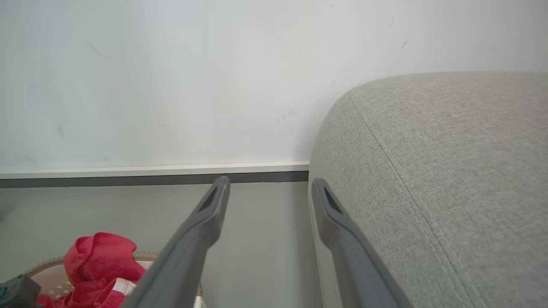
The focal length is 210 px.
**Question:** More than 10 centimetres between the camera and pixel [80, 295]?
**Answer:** Yes

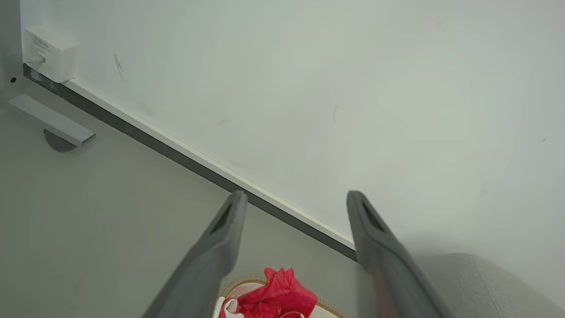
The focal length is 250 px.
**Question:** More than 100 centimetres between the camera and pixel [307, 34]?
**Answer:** No

